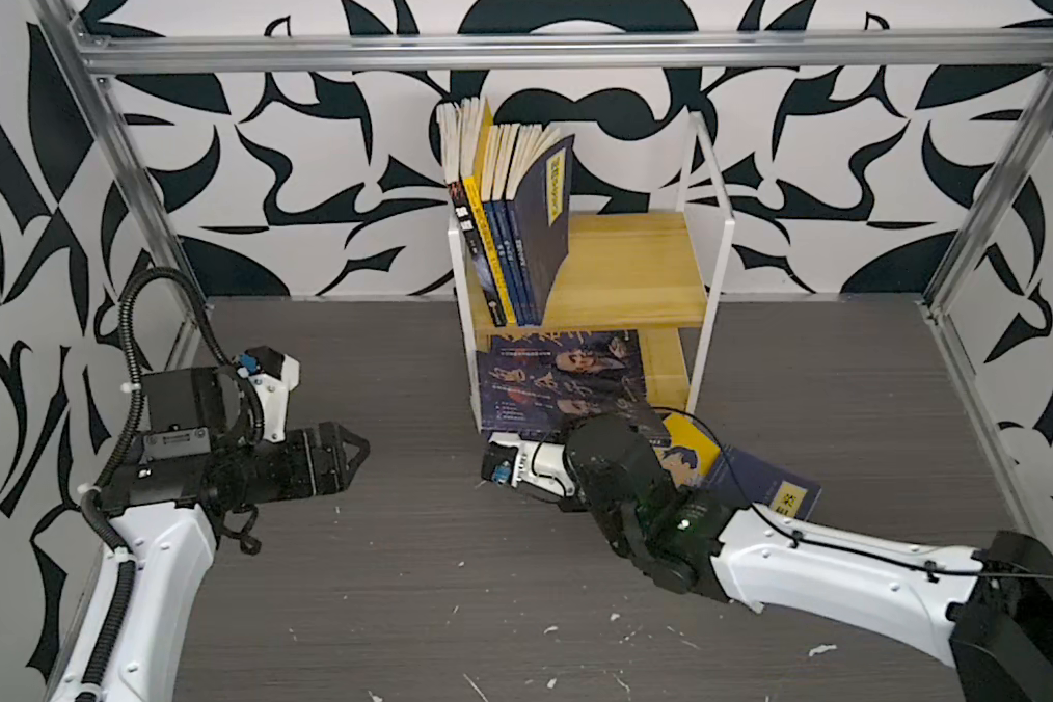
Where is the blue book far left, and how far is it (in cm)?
(512, 168), 82.0 cm
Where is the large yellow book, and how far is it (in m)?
(475, 183), 0.785 m
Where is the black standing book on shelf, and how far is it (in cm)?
(455, 155), 79.2 cm
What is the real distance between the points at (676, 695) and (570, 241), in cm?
54.6
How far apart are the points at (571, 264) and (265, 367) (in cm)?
42.1
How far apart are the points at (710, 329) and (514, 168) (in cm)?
30.6
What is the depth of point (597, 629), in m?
0.906
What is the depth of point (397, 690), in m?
0.859
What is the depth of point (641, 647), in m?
0.895
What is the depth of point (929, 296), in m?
1.286
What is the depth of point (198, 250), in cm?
120.0
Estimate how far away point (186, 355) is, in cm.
124.1
